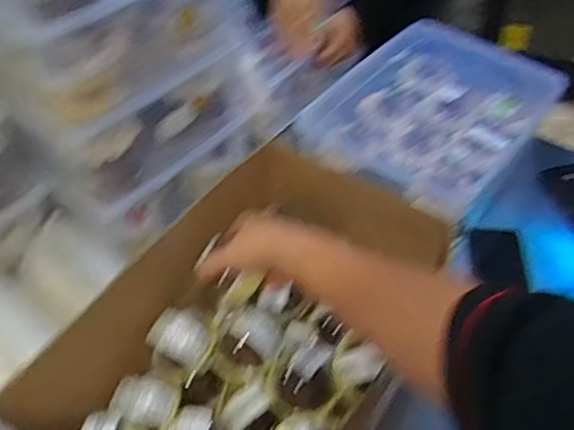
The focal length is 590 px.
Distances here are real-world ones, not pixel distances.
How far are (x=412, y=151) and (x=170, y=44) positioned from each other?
38.6cm

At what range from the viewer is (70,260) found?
0.76 metres

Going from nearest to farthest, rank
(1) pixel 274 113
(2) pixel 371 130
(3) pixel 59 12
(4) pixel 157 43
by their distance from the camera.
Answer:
(3) pixel 59 12, (4) pixel 157 43, (2) pixel 371 130, (1) pixel 274 113

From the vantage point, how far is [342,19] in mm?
988

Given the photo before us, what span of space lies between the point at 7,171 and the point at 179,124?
217mm

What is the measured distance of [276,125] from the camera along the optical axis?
1038mm

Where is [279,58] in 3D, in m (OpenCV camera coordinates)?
(-0.012, -0.268, 1.006)

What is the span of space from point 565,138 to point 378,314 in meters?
2.39

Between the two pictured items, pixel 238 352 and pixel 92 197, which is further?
pixel 92 197

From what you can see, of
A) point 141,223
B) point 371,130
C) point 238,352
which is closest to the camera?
point 238,352

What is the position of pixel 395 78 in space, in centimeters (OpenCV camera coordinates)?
(18.0, -22.6, 95.8)

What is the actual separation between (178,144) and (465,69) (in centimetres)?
50.7

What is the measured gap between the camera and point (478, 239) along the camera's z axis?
806mm

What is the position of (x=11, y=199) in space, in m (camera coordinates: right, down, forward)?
(-0.349, -0.020, 0.778)

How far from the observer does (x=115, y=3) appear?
0.63m

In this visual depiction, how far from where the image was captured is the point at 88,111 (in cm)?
68.3

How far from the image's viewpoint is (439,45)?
99.2 centimetres

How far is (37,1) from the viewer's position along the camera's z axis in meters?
0.57

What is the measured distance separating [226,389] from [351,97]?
500mm

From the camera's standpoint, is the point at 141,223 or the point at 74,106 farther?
the point at 141,223

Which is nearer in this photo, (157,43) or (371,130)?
(157,43)

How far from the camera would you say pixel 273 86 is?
102.2cm

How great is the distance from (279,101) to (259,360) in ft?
1.73
